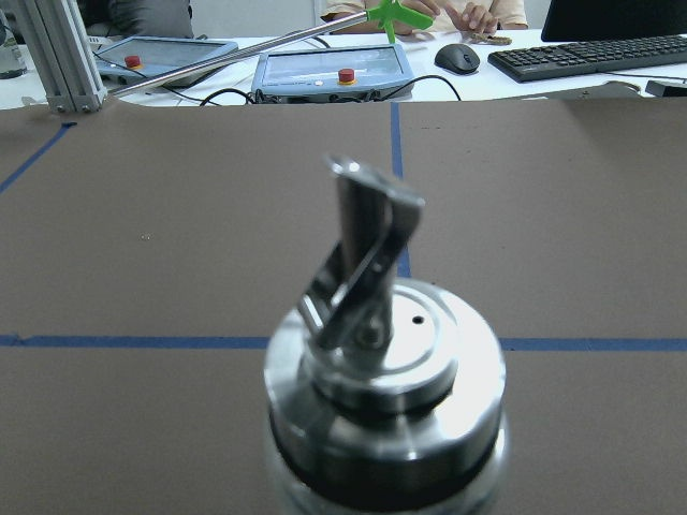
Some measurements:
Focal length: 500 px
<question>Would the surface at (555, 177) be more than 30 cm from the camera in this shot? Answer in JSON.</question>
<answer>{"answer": true}</answer>
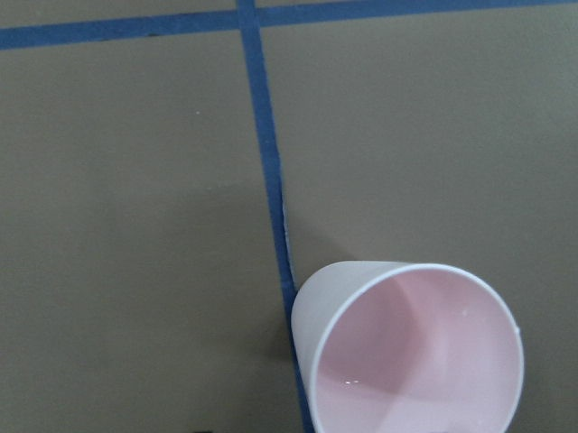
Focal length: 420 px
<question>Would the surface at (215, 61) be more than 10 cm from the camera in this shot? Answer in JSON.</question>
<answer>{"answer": true}</answer>
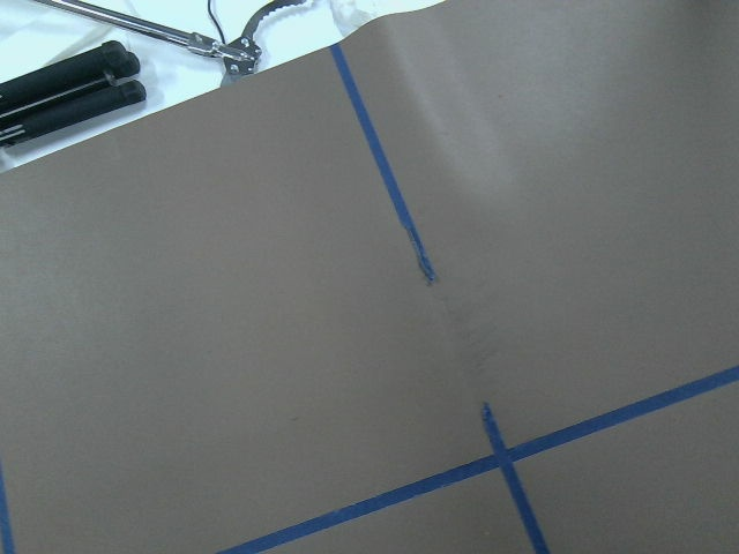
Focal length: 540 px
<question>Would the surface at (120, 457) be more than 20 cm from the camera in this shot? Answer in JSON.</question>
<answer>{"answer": true}</answer>
